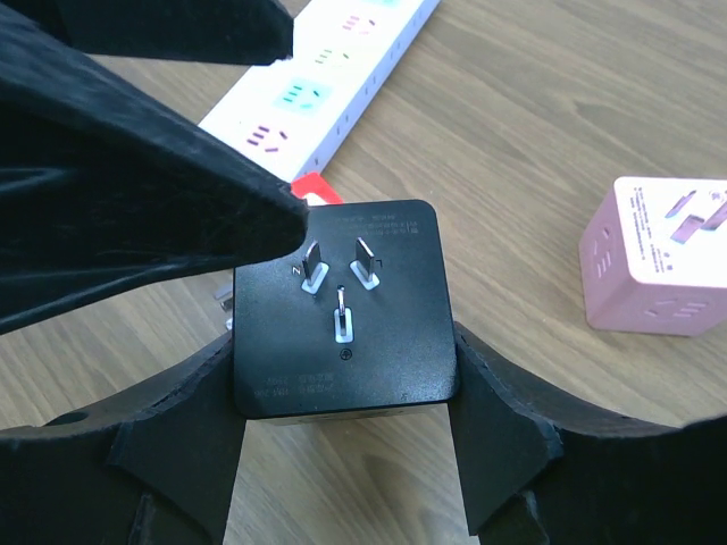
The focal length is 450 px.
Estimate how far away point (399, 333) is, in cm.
12.1
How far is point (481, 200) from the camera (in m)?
0.288
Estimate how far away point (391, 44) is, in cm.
31.9
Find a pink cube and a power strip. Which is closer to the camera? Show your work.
Pink cube: pixel (652, 249), depth ≈ 20.0 cm
Power strip: pixel (291, 110), depth ≈ 28.9 cm
Compare the depths: 20.0 < 28.9
Closer to the camera: pink cube
